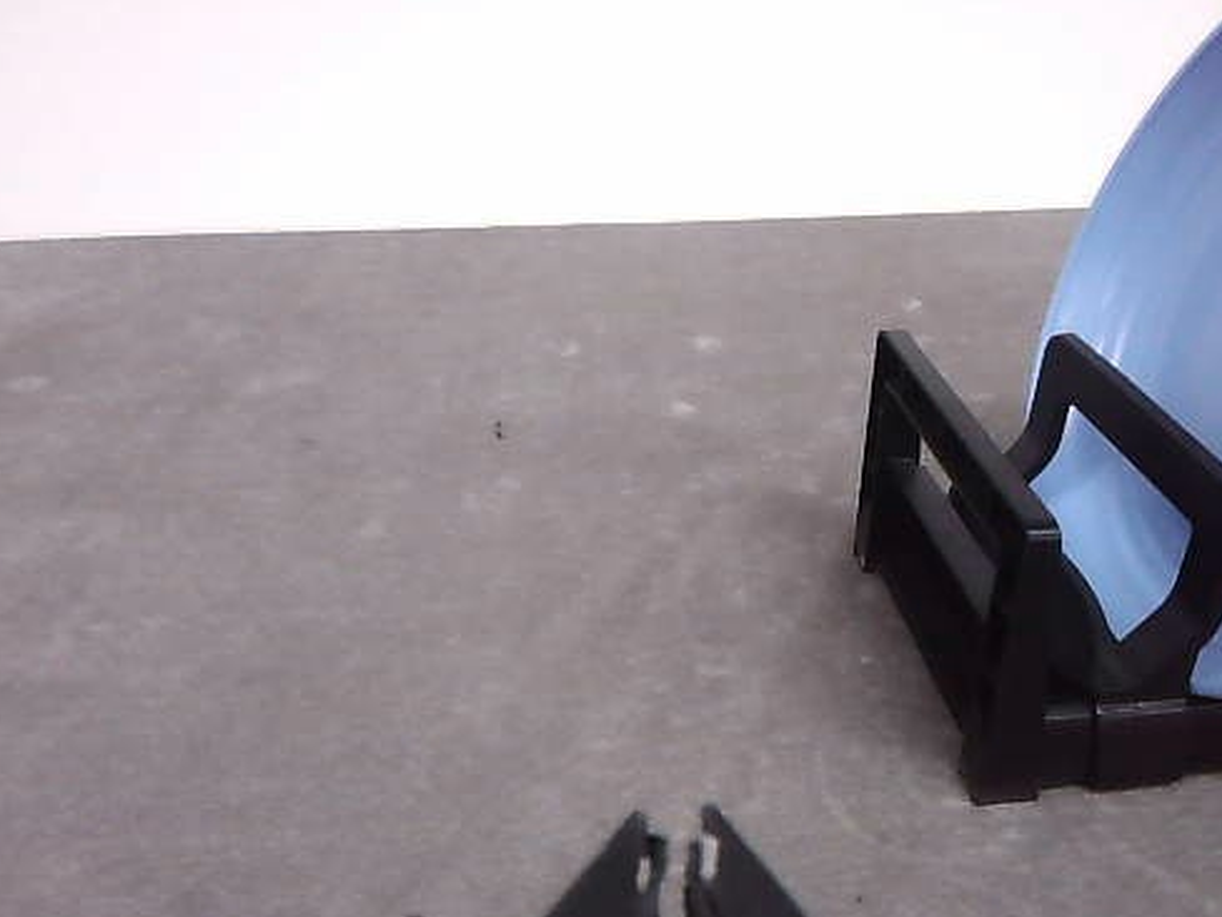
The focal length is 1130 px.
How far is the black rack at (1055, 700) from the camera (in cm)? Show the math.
Real size: about 10.5 cm
Opposite edges: (1124, 379), (1167, 780)
Size in pixels = sqrt((1167 - 1124)^2 + (780 - 379)^2) = 403 px
Depth = focal length * real size / size in pixels = 1130 * 10.5 / 403 = 29.4 cm
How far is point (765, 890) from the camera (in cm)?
10.5
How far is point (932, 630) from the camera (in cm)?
32.6
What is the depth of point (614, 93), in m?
0.667
